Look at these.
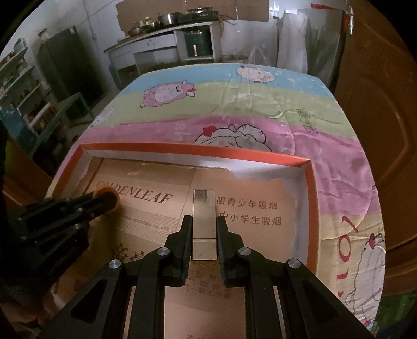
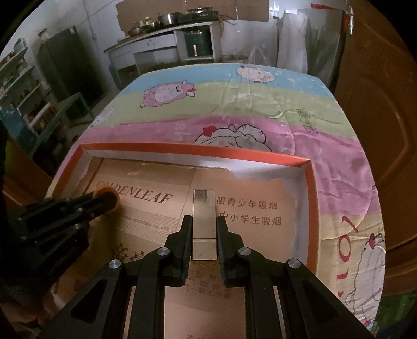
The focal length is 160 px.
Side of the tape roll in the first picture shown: left.
